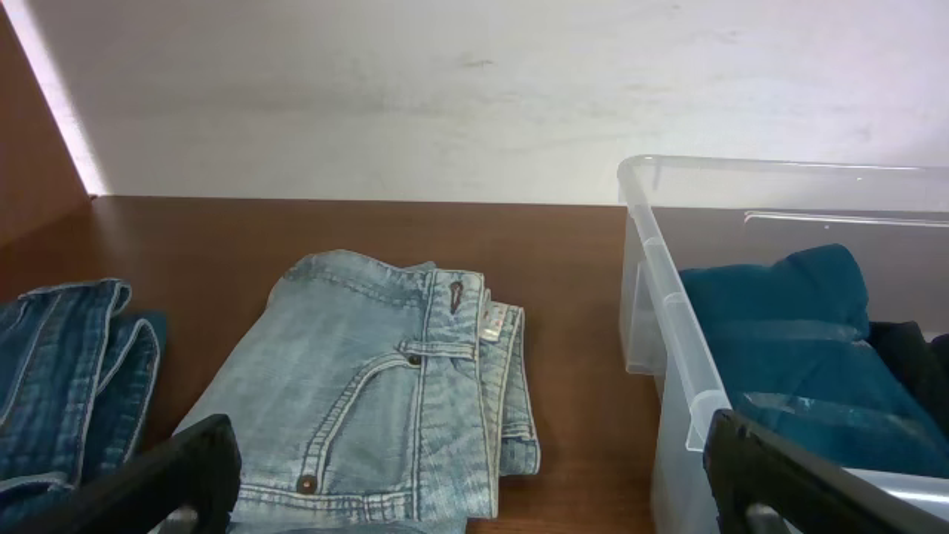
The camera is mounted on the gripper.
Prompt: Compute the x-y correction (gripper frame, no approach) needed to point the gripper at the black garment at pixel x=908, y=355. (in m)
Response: Right: 0.226 m, down: 0.078 m

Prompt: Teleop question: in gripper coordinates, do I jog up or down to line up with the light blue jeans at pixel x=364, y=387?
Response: Down

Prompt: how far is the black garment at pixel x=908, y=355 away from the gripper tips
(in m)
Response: 0.274 m

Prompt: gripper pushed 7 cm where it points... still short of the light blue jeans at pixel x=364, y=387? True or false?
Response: True

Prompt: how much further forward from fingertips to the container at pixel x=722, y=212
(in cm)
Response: 27.2 cm

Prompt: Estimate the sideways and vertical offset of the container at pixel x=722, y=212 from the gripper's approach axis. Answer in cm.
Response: Right: 18.6 cm, down: 4.9 cm

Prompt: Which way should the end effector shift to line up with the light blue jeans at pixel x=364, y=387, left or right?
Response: Left

